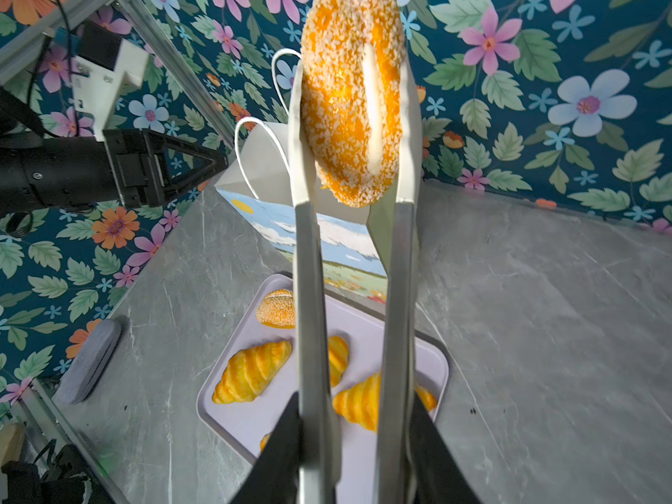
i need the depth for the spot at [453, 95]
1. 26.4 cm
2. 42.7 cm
2
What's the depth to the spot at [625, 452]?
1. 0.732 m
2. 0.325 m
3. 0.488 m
2
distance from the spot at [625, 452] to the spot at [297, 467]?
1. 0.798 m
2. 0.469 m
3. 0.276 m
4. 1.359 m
2
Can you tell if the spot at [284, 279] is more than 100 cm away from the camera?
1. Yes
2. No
2
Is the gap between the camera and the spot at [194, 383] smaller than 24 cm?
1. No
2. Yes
1
